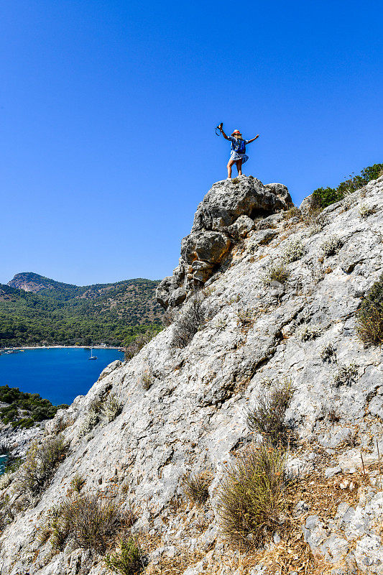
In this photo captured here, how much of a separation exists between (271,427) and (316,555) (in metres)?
1.68

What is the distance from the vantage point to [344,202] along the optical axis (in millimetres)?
7770

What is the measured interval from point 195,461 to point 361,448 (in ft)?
9.50

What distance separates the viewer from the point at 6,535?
768cm

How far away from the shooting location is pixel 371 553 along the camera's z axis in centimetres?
245

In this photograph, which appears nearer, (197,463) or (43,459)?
(197,463)

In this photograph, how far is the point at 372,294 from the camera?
468 cm

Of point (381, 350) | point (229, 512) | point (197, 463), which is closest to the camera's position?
point (229, 512)

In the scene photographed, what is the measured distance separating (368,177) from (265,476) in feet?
40.6

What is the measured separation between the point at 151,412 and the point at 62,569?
3211 mm

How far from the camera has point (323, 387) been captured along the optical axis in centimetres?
438

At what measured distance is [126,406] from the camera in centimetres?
841

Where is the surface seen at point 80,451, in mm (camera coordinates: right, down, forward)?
(-3461, 5135, 8422)

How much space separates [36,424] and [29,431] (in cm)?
260

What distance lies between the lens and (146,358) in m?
9.23

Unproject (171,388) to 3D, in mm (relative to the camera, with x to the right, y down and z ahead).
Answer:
(-526, 2639, 7039)

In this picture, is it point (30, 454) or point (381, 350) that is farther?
point (30, 454)

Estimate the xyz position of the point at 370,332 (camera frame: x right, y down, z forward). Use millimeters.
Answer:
(2852, 716, 4293)

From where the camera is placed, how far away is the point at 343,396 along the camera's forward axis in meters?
4.07

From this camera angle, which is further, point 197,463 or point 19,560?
point 19,560

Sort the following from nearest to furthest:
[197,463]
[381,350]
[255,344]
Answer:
[381,350]
[197,463]
[255,344]

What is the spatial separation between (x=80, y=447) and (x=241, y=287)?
7.28 meters

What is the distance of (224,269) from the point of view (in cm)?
1008
